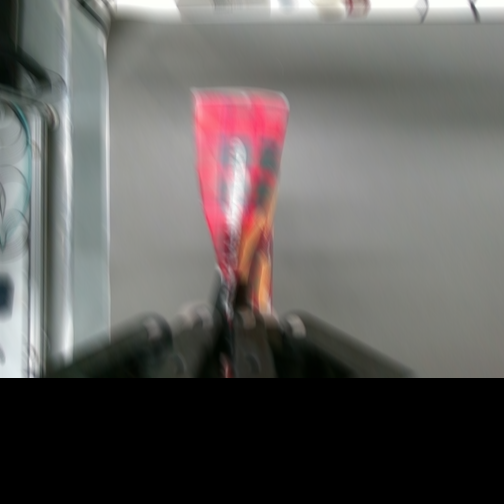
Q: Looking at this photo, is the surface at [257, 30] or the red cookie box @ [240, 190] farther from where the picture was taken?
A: The more distant is the surface at [257, 30].
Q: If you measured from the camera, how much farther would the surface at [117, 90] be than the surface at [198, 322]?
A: Looks like 0.450 m.
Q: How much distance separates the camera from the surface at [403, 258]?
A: 0.559 m or so.
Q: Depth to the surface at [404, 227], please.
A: Maybe 0.557 m.
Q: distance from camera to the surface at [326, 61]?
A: I'd estimate 0.555 m.
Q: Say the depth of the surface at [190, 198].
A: That's 0.565 m.
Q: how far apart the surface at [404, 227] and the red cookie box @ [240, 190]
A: Estimated: 0.513 m.
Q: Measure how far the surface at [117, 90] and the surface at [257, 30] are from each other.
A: roughly 0.282 m
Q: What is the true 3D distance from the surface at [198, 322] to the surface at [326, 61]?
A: Estimated: 0.549 m.
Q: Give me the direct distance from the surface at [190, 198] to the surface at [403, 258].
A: Somewhere around 0.407 m.
